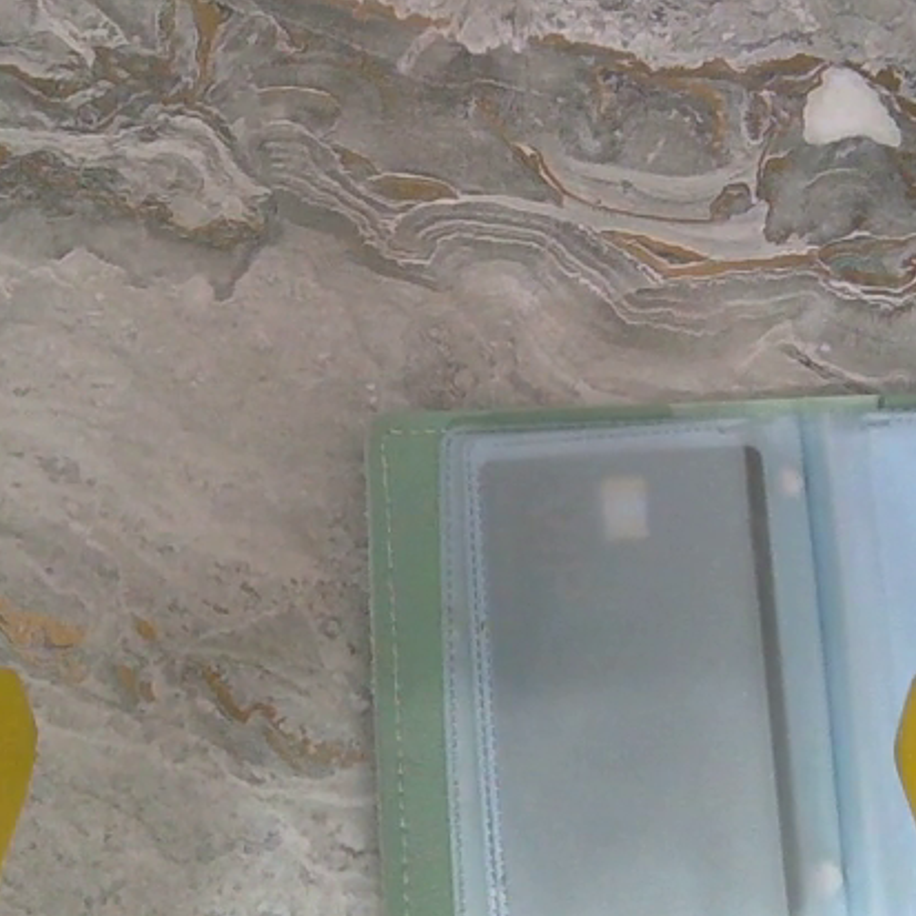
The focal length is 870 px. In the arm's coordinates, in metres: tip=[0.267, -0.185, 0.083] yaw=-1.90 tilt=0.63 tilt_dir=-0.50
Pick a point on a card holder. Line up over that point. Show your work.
Card holder: pixel (409, 701)
Where the gripper would land: (420, 646)
Offset right in the image: about -0.002 m
Offset up in the image: about -0.010 m
Image right, in the arm's axes = (cos(yaw), sin(yaw)) = (cos(-1.90), sin(-1.90)) = (-0.323, -0.946)
Image up, in the arm's axes = (-sin(yaw), cos(yaw)) = (0.946, -0.323)
Move = offset right * image right + offset up * image up = -0.002 * (-0.323, -0.946) + (-0.010) * (0.946, -0.323) = (-0.009, 0.005) m
Goal = tip + move = (0.267, -0.185) + (-0.009, 0.005) = (0.258, -0.180) m
Length of the move = sqrt((-0.009)^2 + 0.005^2) = 0.010 m
Lined up before moving (within 0.02 m)? 0.010 < 0.02, so yes
